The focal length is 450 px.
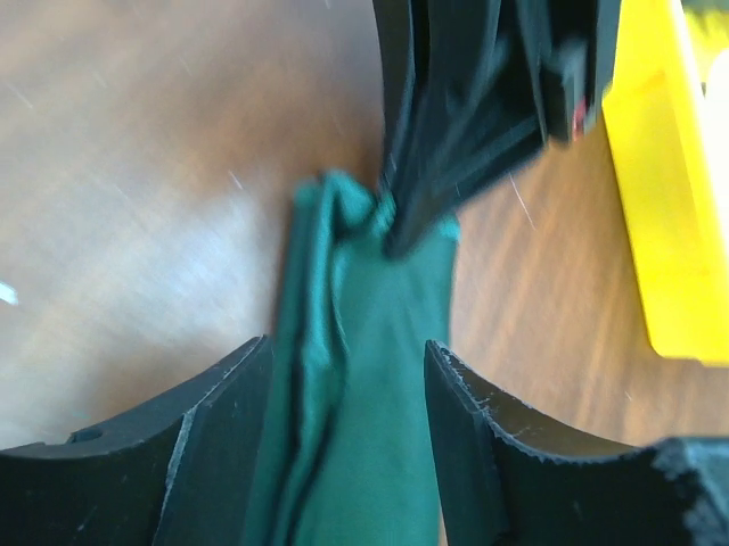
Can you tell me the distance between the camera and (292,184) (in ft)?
0.650

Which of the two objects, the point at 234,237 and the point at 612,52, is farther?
the point at 234,237

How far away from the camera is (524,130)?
170 mm

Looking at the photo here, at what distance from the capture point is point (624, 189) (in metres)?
0.302

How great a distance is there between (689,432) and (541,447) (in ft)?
1.028

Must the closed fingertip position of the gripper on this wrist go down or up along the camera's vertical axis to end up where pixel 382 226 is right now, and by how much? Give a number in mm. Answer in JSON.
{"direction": "up", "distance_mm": 46}

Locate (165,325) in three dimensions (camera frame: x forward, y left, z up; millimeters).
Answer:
(165, 77, -18)

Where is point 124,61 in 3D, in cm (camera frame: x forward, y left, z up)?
(17.5, 9.8, 8.6)

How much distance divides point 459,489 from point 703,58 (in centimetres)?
45.0

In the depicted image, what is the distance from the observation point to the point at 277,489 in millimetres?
167

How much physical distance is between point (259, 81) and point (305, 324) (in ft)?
0.369

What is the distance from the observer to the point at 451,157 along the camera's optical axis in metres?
0.168

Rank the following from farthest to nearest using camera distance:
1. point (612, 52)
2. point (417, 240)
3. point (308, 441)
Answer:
1. point (417, 240)
2. point (308, 441)
3. point (612, 52)

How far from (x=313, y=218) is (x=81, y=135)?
0.302 ft

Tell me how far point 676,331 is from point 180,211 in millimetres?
291

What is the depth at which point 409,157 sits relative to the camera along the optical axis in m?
0.168

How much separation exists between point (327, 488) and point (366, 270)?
91 millimetres

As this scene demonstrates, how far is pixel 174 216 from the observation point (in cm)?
17.3

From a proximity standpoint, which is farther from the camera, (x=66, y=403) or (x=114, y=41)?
(x=114, y=41)

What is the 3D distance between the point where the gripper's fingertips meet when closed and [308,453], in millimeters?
53

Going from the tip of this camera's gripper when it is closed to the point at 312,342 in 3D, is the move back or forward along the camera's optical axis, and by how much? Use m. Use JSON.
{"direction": "forward", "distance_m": 0.029}

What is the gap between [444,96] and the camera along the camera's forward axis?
0.465 feet

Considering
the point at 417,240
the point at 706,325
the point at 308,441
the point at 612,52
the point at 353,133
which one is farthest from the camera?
the point at 706,325

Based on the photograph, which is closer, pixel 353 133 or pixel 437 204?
pixel 437 204

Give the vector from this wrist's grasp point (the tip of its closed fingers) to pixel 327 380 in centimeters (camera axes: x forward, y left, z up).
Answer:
(3.3, 1.0, -1.8)

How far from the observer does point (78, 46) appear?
16.8 centimetres

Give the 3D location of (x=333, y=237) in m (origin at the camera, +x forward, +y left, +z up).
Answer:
(0.195, 0.017, 0.017)
